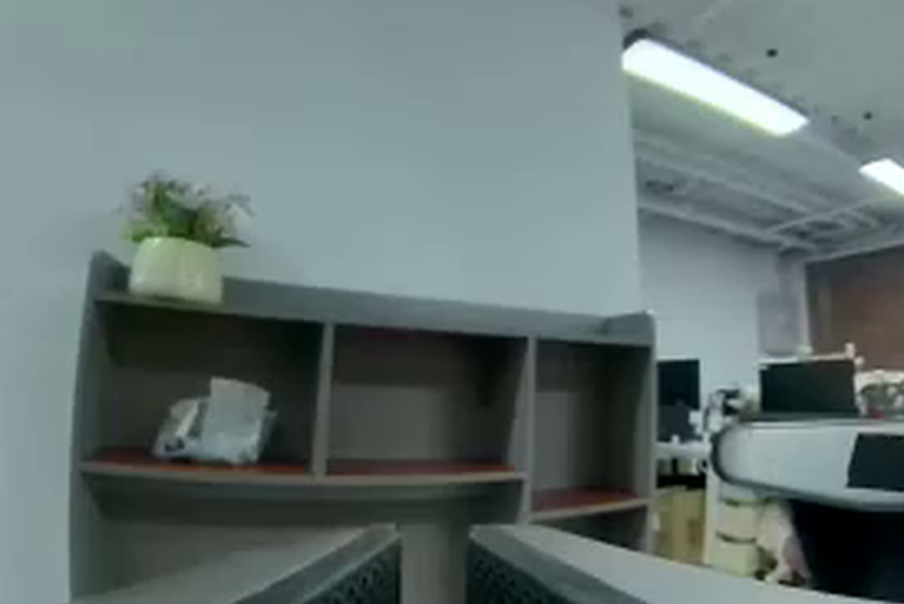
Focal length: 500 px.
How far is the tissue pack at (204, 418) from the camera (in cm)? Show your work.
Real size ≈ 14.0 cm
Opposite edges: (165, 416), (270, 424)
Apparent size = √((270 − 165)² + (424 − 416)²) = 105 px
Depth = focal length × real size ÷ apparent size = 500 × 14.0 ÷ 105 = 66.7 cm
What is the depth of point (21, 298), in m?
0.635
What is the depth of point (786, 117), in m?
2.065
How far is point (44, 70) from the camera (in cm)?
69.1
